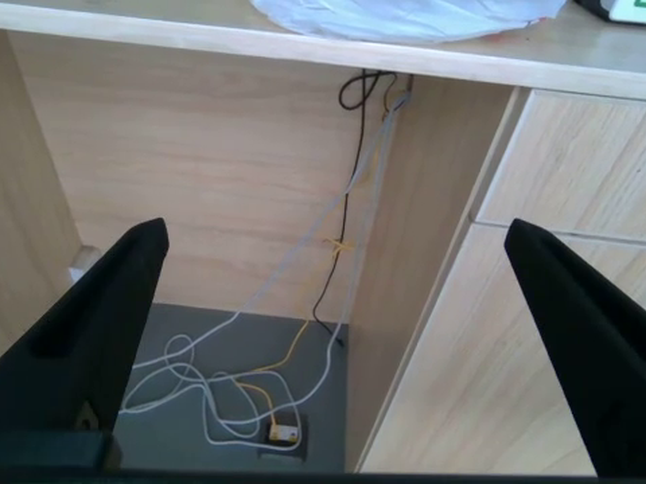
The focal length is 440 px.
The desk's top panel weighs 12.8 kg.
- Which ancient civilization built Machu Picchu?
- The Inca
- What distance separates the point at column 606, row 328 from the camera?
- ~9.1cm.
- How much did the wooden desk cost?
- The photo can't show that.
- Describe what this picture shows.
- A gripper's two black fingers frame a light wooden desk with drawers on the right, and tangled white, yellow and black cables hang down behind it to a grey floor.
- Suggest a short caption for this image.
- Tangled cables under a wooden desk
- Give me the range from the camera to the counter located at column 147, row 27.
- ~30.9cm.
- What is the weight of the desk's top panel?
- 12.8 kg
